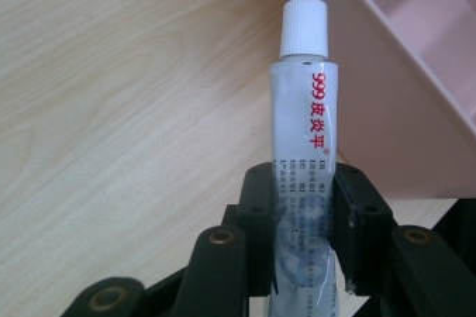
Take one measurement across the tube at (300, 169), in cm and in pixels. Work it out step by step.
Physical size ≈ 2.0 cm
Opposite edges: (272, 169), (334, 169)
Apparent size = 334 - 272 = 62 px
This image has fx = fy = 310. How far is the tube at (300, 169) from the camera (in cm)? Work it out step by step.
Distance from the camera = focal length · physical size / apparent size = 310 · 2.0 / 62 = 10.0 cm
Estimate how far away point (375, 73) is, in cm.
15.1
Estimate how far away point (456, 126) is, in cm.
13.1
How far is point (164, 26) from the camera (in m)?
0.232
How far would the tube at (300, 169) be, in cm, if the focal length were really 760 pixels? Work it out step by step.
Distance from the camera = focal length · physical size / apparent size = 760 · 2.0 / 62 = 24.5 cm
